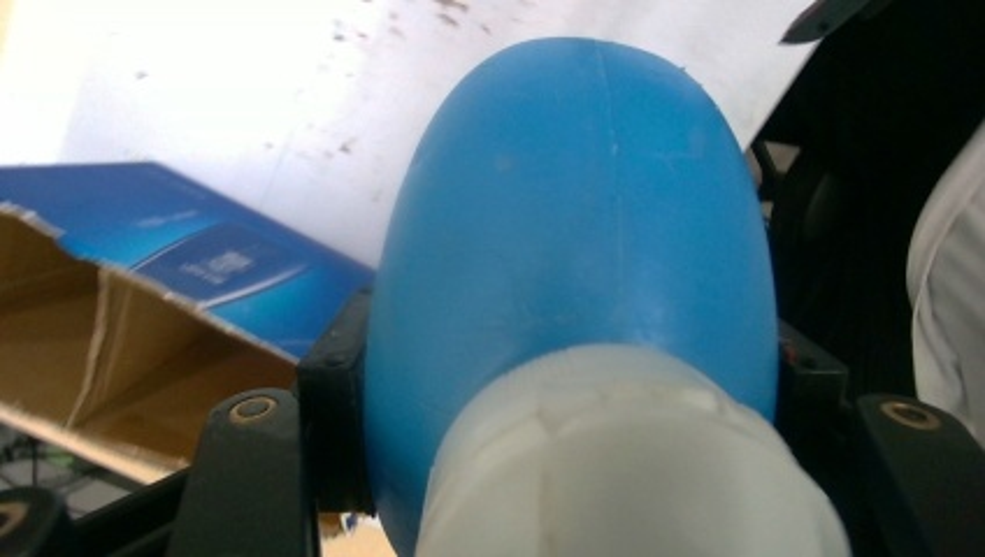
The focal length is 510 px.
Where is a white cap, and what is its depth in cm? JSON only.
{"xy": [628, 463], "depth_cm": 4.7}
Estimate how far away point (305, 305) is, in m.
0.296
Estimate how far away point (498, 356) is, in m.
0.065
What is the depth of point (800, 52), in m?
0.351
